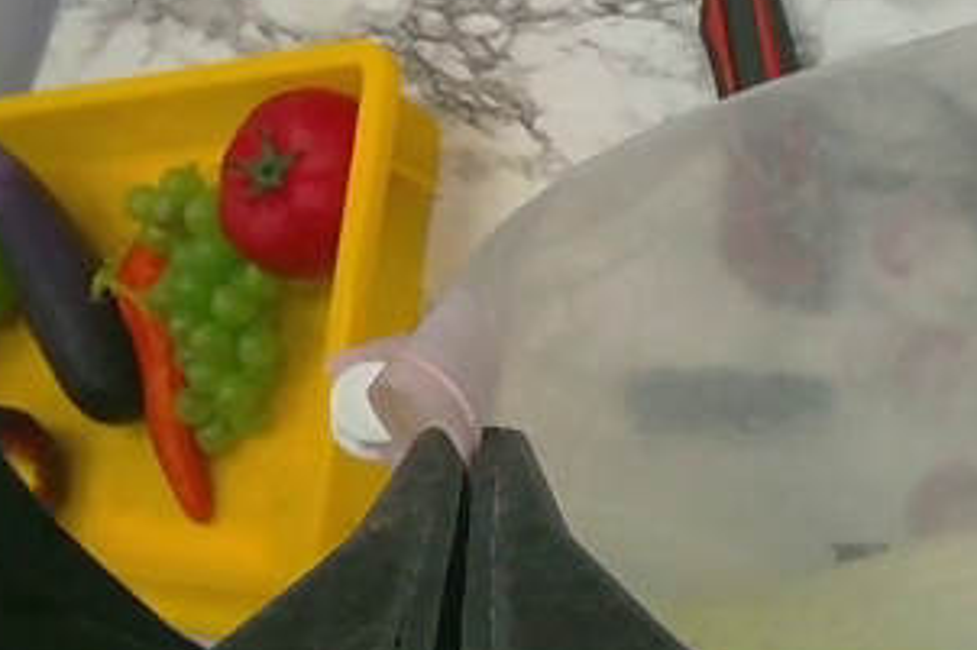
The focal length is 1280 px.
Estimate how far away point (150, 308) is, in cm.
58.7
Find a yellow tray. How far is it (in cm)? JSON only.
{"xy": [173, 551], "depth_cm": 59.7}
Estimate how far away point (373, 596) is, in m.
0.094
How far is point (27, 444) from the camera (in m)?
0.618
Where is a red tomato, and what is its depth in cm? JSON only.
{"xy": [286, 156], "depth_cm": 52.9}
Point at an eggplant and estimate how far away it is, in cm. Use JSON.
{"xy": [79, 331], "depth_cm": 60.5}
